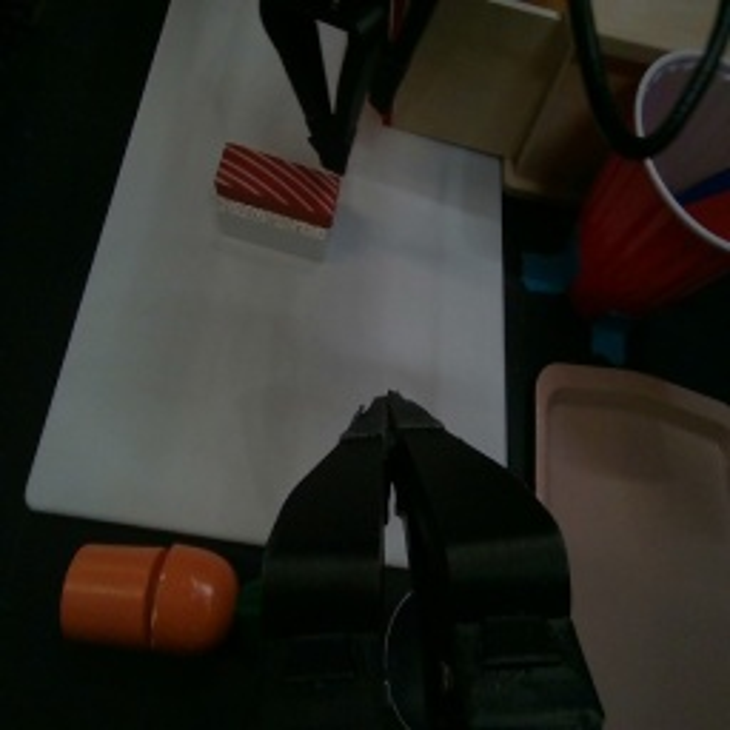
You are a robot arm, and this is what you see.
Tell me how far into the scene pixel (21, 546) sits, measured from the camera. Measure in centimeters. About 23.3 centimeters.
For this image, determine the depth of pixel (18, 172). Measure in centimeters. 30.1 centimeters or so.
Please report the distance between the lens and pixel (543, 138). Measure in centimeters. 31.4 centimeters or so.
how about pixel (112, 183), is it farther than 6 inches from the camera Yes.
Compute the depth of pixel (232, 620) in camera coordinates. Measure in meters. Roughly 0.222 meters.
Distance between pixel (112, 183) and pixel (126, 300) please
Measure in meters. Estimated: 0.074 meters.
